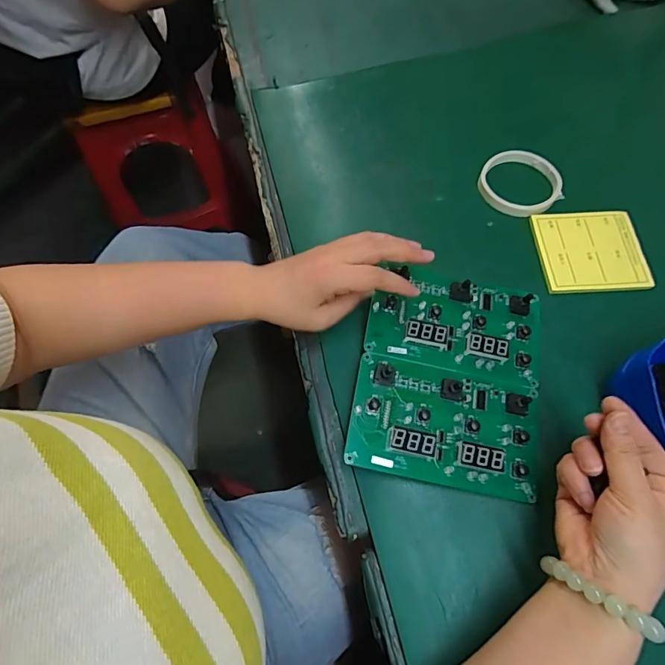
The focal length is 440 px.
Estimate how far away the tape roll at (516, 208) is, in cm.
51.2
